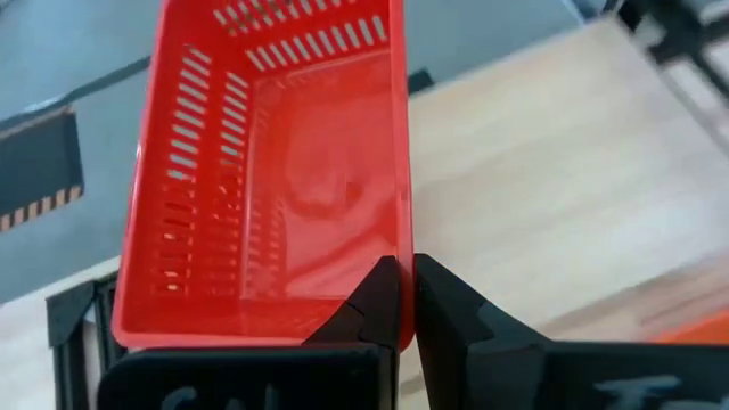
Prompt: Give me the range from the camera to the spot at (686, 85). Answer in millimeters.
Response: about 424 mm

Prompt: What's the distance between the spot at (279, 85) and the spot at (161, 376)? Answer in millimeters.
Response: about 212 mm

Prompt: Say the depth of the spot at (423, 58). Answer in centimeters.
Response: about 144.7 cm

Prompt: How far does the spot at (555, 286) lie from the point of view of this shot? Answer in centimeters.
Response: about 24.5 cm

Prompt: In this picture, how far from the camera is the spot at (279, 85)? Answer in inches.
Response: about 8.8 in

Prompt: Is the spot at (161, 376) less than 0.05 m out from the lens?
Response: yes

